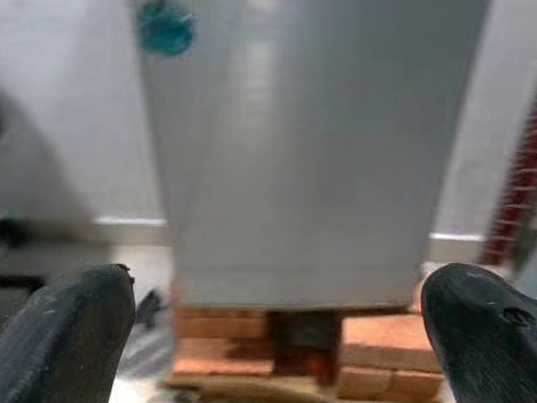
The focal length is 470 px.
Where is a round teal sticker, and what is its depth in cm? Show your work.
Pixel: (165, 25)
Edge pixels: (137, 26), (194, 26)
Span in the image = 194 - 137 = 57 px
Real span ≈ 7.4 cm
Distance = focal length · real span / span in the image = 470 · 7.4 / 57 = 61.0 cm
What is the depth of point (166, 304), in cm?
120.4
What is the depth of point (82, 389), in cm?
7.4
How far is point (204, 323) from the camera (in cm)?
100.8
